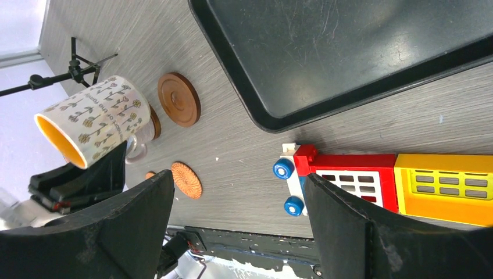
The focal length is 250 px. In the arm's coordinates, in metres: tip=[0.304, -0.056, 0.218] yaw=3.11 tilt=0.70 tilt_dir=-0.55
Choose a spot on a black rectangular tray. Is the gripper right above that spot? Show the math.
Black rectangular tray: pixel (317, 56)
Where the gripper would land: (344, 82)
Error right in the image ≈ -0.037 m
Error up in the image ≈ 0.025 m
Image right, in the arm's axes = (cos(yaw), sin(yaw)) = (cos(3.11), sin(3.11)) = (-1.000, 0.032)
Image up, in the arm's axes = (-sin(yaw), cos(yaw)) = (-0.032, -1.000)
Move = error right * image right + error up * image up = -0.037 * (-1.000, 0.032) + 0.025 * (-0.032, -1.000) = (0.036, -0.026) m
New position = tip + move = (0.304, -0.056) + (0.036, -0.026) = (0.340, -0.082) m
Length of the move = sqrt(0.036^2 + (-0.026)^2) = 0.044 m
Lined up (within 0.02 m)? 0.044 >= 0.02, so no
